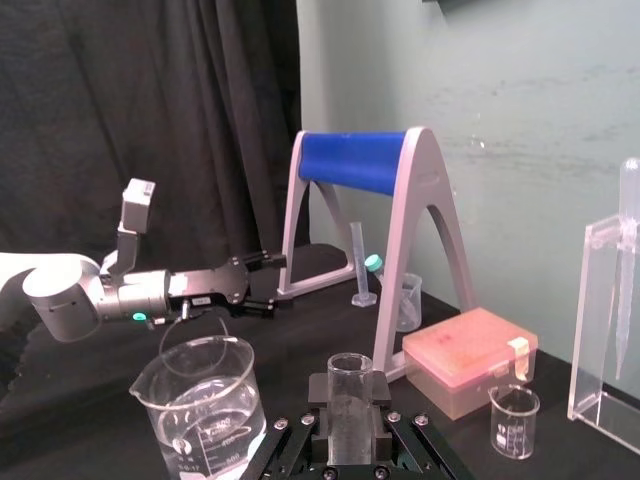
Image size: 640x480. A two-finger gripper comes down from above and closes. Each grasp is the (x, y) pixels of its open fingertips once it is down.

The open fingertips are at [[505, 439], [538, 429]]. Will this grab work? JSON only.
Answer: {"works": false, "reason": "too_narrow"}

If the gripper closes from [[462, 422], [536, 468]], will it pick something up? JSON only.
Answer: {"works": false, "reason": "slips"}

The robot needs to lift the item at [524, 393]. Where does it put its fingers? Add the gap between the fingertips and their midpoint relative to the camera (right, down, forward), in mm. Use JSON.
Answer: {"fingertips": [[476, 417], [552, 432]], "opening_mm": 61, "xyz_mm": [168, 159, 348]}

